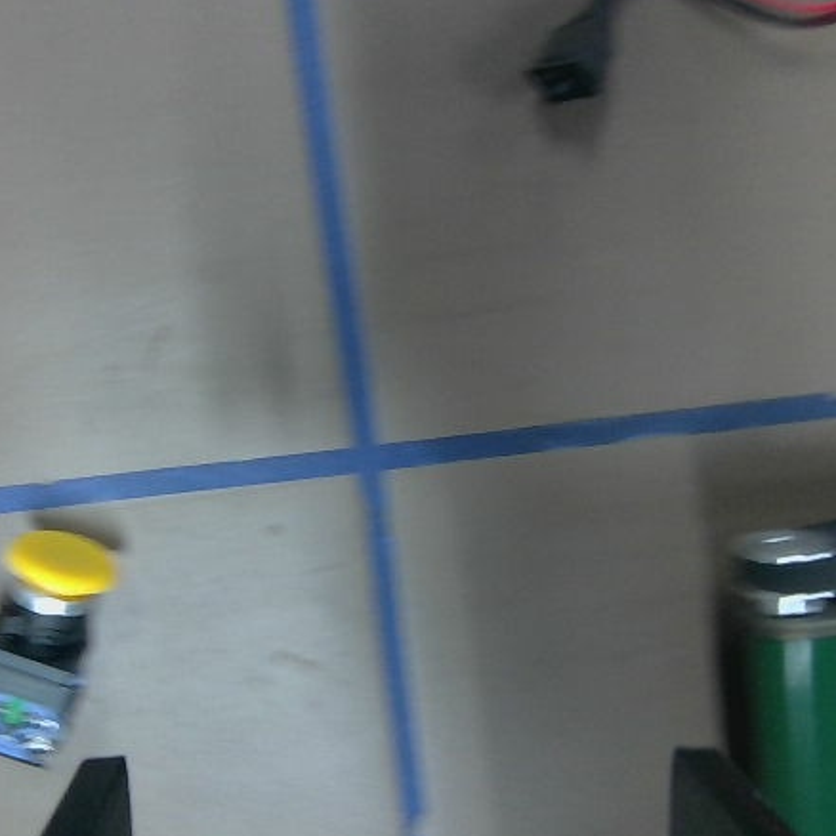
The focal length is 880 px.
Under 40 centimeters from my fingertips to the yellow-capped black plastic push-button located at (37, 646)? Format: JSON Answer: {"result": true}
